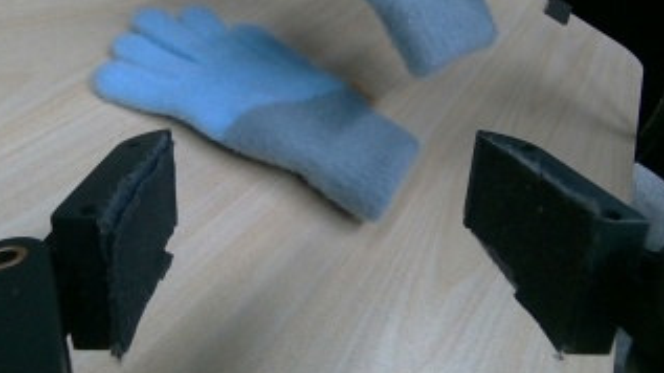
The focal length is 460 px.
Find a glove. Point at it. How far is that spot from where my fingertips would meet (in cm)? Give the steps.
Where the fingertips would meet: at (321, 162), depth ≈ 11.4 cm
Glove: at (206, 74), depth ≈ 18.8 cm
Forward = object depth - fingertip depth = 18.8 - 11.4 = 7.4 cm
Right of the fingertips ≈ -4.1 cm
Down from the fingertips ≈ -3.1 cm
Distance = sqrt(forward^2 + right^2 + down^2) = sqrt(7.4^2 + (-4.1)^2 + (-3.1)^2) = 9.0 cm
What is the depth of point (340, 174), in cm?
16.5
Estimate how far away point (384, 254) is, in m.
0.171
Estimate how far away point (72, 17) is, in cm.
19.9
